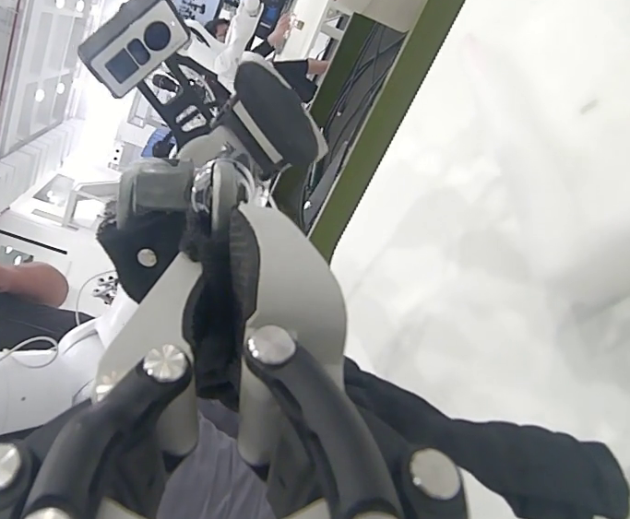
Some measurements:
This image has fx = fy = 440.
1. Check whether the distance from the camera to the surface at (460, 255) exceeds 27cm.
yes
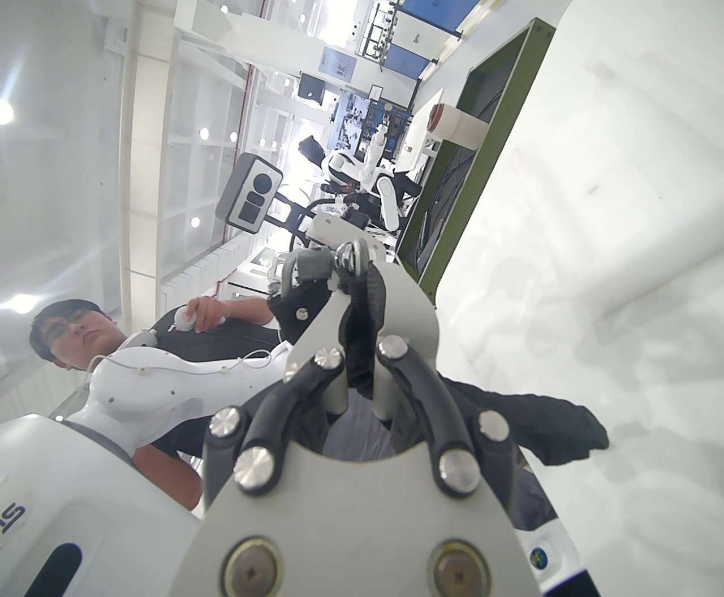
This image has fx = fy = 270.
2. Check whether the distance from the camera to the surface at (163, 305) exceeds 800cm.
no
